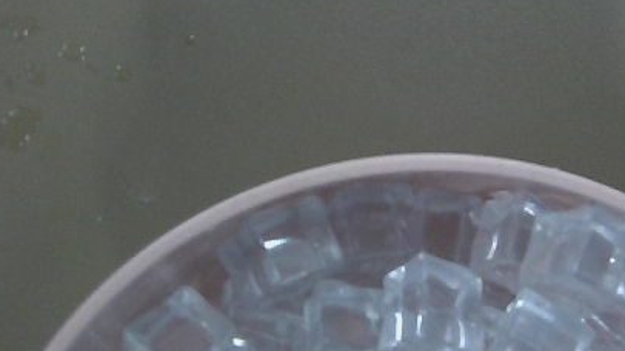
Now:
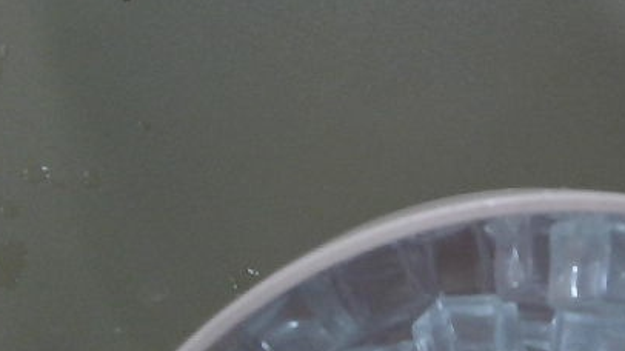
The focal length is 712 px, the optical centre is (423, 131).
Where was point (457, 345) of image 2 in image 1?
[425, 302]
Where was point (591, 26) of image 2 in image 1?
[605, 76]
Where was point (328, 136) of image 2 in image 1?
[348, 100]
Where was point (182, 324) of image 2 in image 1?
[160, 230]
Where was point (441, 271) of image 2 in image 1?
[426, 234]
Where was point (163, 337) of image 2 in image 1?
[139, 238]
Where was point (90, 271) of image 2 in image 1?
[91, 156]
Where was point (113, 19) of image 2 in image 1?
out of view
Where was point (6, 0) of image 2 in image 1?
out of view
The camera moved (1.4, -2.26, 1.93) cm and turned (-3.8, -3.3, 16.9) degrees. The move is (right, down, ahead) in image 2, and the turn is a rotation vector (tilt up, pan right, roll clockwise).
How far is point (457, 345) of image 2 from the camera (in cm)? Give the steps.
In image 1: (425, 302)
Lens distortion: small
Without the rotation = (425, 302) rotated by (3.8, 3.3, -16.9) degrees = (508, 240)
Parallax in y = 240 - 345 = -105 px
Pixels from centre = 240 - 131 = 109 px
Depth = (focal length * move down - pixels from centre * move ahead) / parallax = (712 * (-2.26) - 109 * 1.93) / (-105) = (-1609.12 - 210.37) / (-105) = -1819.49 / (-105) = 17.3 cm
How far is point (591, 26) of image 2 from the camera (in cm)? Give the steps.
In image 1: (605, 76)
Lens distortion: small
Without the rotation = (605, 76) rotated by (3.8, 3.3, -16.9) degrees = (619, -31)
Parallax in y = -31 - 26 = -57 px
Pixels from centre = -31 - 131 = -162 px
Depth = (focal length * move down - pixels from centre * move ahead) / parallax = (712 * (-2.26) - (-162) * 1.93) / (-57) = (-1609.12 - (-312.66)) / (-57) = -1296.46 / (-57) = 22.7 cm
